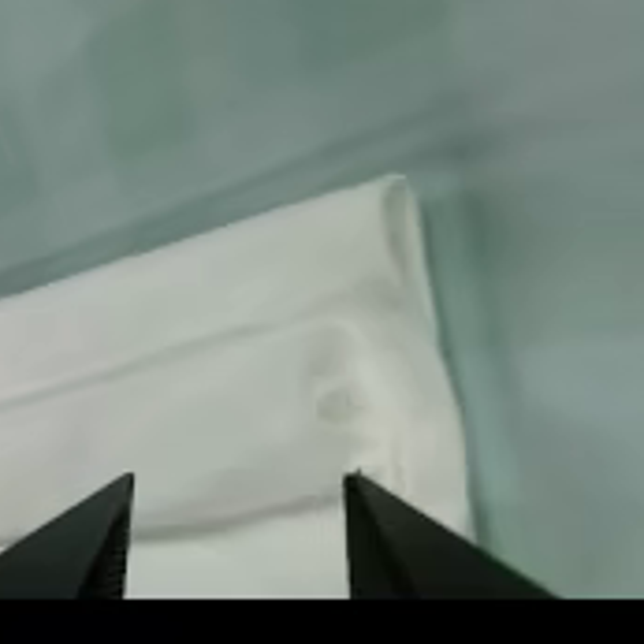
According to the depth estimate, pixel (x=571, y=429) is 22.1 centimetres from the camera.
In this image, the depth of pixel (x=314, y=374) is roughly 26.1 centimetres.
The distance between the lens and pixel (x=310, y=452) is 26.9 centimetres.
